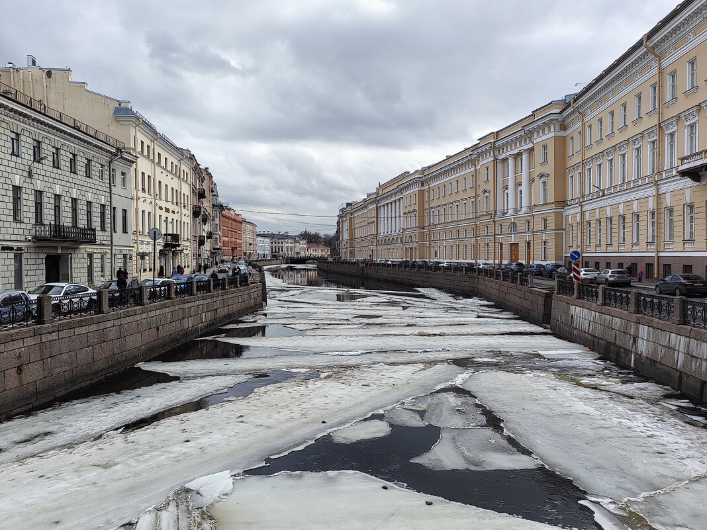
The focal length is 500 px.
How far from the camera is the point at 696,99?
922 inches

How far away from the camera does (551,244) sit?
42.2m

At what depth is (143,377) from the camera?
1363 cm

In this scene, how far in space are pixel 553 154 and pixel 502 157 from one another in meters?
10.1

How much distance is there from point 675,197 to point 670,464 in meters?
21.8

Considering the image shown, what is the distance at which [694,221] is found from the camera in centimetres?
2370

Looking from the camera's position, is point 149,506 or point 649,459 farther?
point 649,459

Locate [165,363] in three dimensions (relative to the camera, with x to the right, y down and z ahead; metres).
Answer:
(-5.82, 3.05, 15.44)

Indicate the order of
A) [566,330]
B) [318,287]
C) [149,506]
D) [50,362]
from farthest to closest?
1. [318,287]
2. [566,330]
3. [50,362]
4. [149,506]

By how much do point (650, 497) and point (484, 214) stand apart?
165 ft

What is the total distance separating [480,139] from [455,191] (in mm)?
9568

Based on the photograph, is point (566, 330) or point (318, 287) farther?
point (318, 287)

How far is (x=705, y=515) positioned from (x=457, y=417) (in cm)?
436

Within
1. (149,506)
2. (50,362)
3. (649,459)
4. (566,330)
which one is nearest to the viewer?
(149,506)

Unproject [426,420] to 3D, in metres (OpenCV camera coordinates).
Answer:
(1.41, 3.00, 9.64)

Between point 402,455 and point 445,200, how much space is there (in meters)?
61.6

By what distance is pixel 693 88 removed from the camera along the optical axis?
23500mm

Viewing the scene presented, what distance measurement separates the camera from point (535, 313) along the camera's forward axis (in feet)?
76.9

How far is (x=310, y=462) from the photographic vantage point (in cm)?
772

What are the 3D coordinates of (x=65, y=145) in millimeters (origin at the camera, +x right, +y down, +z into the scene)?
(-13822, -5713, 23969)

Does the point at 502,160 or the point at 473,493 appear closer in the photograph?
the point at 473,493

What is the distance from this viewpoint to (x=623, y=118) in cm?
3088

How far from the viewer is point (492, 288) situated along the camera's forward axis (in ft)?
111
